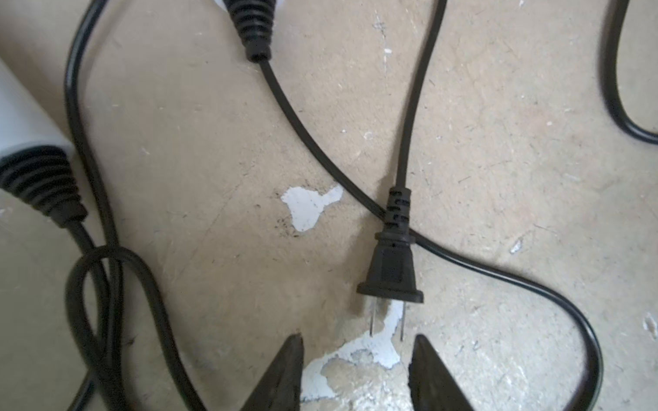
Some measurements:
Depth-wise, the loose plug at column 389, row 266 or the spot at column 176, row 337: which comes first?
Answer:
loose plug at column 389, row 266
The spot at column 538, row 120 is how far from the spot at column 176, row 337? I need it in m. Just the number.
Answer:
0.199
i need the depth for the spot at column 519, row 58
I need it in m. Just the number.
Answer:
0.141
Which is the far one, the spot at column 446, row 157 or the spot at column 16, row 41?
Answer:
spot at column 16, row 41
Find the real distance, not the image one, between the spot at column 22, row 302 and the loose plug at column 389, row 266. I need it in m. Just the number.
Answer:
0.165
